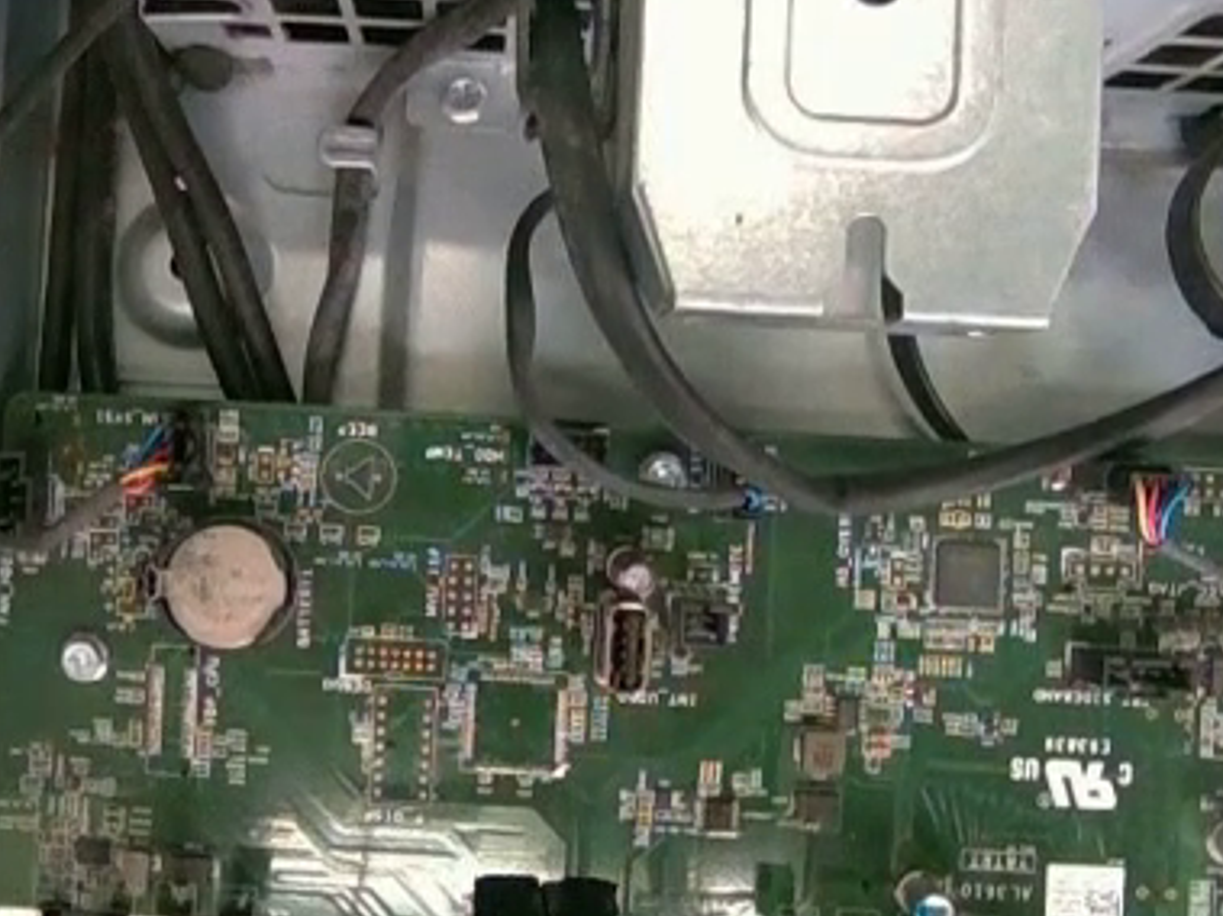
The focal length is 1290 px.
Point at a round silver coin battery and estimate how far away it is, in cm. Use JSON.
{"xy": [221, 585], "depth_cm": 20.7}
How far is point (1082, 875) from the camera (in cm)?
21.1
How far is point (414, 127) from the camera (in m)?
0.229
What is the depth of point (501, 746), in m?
0.212
